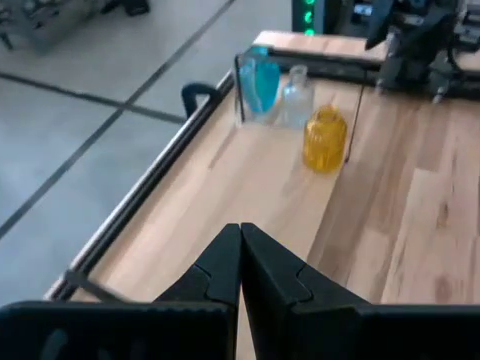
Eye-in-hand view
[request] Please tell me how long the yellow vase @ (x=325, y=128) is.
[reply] 100 mm.
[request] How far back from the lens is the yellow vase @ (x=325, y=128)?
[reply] 455 mm.
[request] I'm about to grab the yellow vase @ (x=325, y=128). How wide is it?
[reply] 61 mm.
